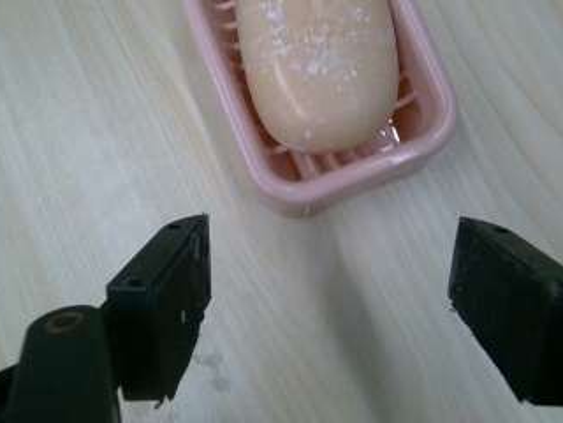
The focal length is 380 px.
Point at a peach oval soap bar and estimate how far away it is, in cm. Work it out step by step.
Location: (317, 48)
Edge pixels: (247, 76), (396, 76)
Apparent size = 396 - 247 = 149 px
Real size ≈ 5.5 cm
Depth = focal length * real size / apparent size = 380 * 5.5 / 149 = 14.0 cm
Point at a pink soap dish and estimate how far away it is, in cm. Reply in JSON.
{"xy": [303, 180], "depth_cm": 14.7}
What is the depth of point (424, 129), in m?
0.150
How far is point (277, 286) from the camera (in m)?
0.169
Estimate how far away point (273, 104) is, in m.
0.139
